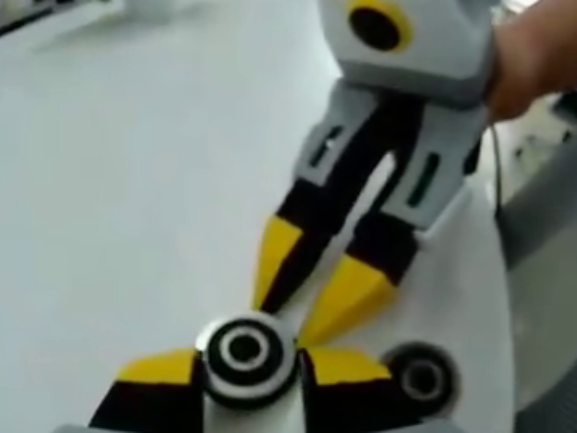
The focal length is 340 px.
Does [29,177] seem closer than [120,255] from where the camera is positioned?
No

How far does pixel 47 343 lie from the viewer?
13.4 cm

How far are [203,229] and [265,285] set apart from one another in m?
0.07

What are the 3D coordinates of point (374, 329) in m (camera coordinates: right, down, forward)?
(0.045, 0.058, 0.165)

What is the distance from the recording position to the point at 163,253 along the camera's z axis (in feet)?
0.61

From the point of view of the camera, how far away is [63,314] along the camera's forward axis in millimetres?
148

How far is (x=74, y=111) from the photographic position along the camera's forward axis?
0.996 feet

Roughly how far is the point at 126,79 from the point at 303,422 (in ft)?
1.34

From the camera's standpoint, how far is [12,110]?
1.007 feet

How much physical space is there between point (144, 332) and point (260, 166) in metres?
0.15

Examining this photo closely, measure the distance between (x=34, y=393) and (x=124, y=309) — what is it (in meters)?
0.07

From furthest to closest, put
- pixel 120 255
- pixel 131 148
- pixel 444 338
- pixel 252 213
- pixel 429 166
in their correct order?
pixel 131 148 → pixel 252 213 → pixel 120 255 → pixel 444 338 → pixel 429 166

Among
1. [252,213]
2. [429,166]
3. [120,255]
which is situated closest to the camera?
[429,166]

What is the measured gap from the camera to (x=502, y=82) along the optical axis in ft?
0.50

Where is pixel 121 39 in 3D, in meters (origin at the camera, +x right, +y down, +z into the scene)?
(-0.295, -0.319, 0.503)

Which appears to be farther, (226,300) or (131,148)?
(131,148)

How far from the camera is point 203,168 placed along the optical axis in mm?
247

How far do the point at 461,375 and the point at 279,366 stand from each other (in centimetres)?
9.6

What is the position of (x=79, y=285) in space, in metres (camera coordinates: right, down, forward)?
(-0.115, 0.041, 0.163)

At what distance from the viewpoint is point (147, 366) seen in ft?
0.29

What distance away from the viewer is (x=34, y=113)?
0.30 m

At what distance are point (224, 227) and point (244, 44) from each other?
0.38 metres

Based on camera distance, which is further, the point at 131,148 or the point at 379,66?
the point at 131,148
